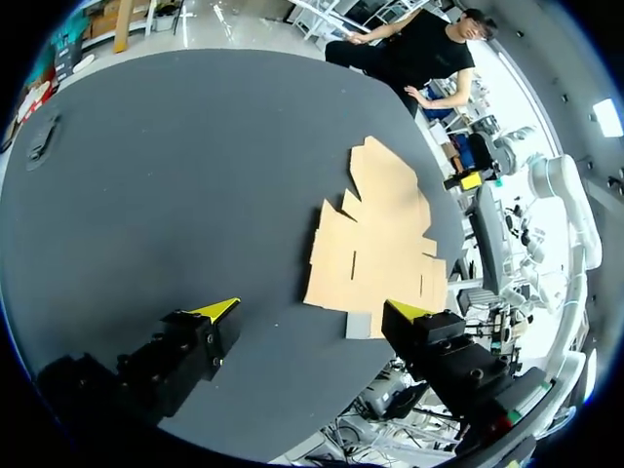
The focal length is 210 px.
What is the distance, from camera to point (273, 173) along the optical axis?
0.261 meters

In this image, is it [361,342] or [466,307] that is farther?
[466,307]

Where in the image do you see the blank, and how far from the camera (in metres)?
(375, 245), 0.327 metres

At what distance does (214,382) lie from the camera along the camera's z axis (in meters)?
0.155

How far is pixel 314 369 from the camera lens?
0.219 m

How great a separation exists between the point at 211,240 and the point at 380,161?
358 mm

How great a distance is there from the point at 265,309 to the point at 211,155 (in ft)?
0.638

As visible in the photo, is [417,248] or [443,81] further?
[443,81]

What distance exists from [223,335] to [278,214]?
0.182 metres

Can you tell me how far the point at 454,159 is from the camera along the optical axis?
319.6cm

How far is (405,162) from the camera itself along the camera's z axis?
0.472m

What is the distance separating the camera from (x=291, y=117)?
0.999 feet

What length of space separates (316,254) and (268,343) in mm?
125

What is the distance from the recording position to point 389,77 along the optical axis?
895 millimetres

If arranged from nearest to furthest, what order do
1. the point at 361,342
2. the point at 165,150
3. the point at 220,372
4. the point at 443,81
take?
the point at 220,372 → the point at 165,150 → the point at 361,342 → the point at 443,81

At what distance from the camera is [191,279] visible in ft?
0.585

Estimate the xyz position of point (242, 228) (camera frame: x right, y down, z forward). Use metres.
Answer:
(-0.080, -0.001, 0.222)

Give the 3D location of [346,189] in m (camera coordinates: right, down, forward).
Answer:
(0.052, -0.063, 0.321)
